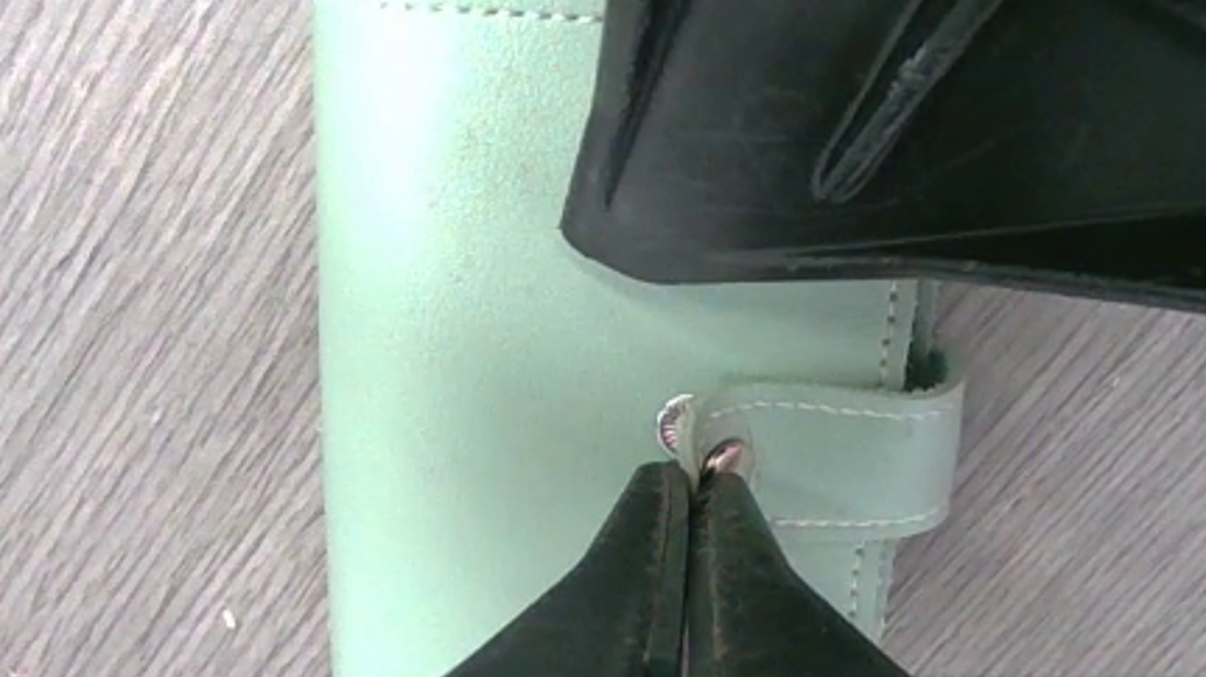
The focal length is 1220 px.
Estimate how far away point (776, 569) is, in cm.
10.6
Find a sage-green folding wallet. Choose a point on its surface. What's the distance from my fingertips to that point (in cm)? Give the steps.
Where the fingertips would meet: pixel (683, 495), depth ≈ 14.9 cm
Sage-green folding wallet: pixel (510, 359), depth ≈ 15.2 cm
Ahead = object depth - fingertip depth = 15.2 - 14.9 = 0.3 cm
Right of the fingertips ≈ -2.2 cm
Down from the fingertips ≈ -1.7 cm
Straight-line distance = sqrt(ahead^2 + right^2 + down^2) = sqrt(0.3^2 + (-2.2)^2 + (-1.7)^2) = 2.8 cm
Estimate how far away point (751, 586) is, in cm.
10.2
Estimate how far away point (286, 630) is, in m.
0.178
